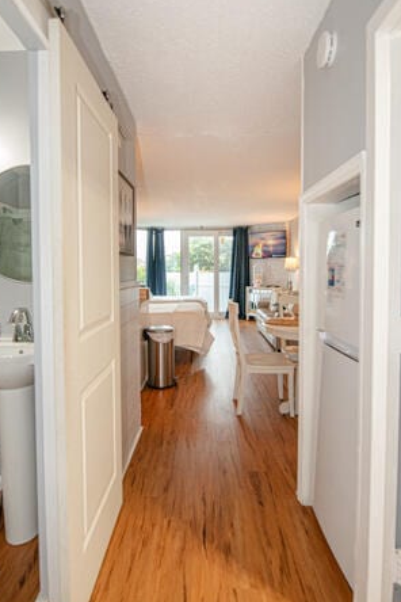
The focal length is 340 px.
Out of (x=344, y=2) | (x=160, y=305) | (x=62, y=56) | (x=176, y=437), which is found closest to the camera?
(x=62, y=56)

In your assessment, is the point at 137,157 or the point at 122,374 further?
the point at 137,157

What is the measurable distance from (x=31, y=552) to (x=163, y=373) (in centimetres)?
226

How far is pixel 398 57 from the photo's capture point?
1054 mm

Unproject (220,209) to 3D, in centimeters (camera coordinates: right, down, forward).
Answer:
(38, -183, 663)

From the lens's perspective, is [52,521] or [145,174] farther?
[145,174]

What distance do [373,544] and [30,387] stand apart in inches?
57.3

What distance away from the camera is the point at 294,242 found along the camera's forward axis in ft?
26.1

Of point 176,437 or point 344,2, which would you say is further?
point 176,437

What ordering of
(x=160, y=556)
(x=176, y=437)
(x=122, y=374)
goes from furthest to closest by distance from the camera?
(x=176, y=437) → (x=122, y=374) → (x=160, y=556)

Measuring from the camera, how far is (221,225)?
29.0 ft

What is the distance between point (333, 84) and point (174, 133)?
1.79 metres

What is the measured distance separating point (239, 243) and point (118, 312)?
7510 mm

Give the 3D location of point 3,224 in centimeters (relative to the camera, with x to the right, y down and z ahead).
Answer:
(-106, -41, 173)

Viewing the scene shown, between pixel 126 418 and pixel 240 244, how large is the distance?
23.7 ft

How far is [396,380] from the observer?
1134mm

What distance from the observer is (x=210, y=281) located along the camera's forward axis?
9310 millimetres

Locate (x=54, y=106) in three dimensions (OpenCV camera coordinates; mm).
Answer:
(-459, -613, 1006)

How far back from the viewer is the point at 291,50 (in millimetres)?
1792

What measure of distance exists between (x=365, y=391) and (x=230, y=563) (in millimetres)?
1019

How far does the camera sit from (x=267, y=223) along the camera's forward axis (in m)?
8.69

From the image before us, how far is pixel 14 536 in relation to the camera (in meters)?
1.61

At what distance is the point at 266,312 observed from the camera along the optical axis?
6460 millimetres
